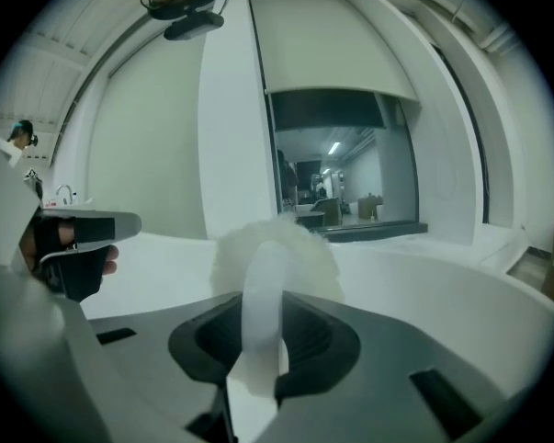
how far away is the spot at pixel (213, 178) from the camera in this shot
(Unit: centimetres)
40.6 cm

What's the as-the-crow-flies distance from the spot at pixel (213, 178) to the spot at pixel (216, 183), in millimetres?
19 mm

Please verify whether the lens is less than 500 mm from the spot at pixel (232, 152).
yes

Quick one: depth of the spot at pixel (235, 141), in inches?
15.8 in

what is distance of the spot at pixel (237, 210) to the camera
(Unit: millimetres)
412 mm

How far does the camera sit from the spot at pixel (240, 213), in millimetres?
413 mm

